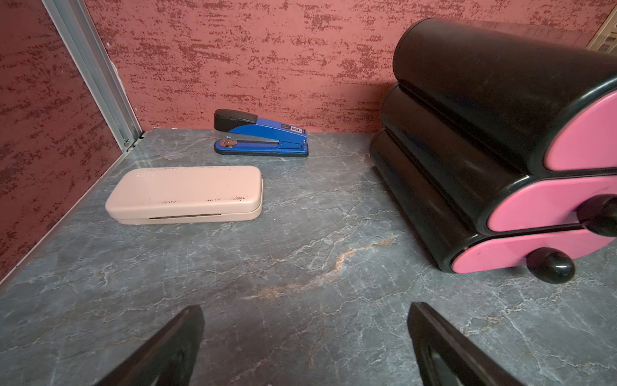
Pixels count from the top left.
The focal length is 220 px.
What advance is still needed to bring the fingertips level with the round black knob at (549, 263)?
8.4 cm

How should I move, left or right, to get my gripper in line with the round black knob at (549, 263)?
Right

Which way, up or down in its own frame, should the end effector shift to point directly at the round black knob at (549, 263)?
Down

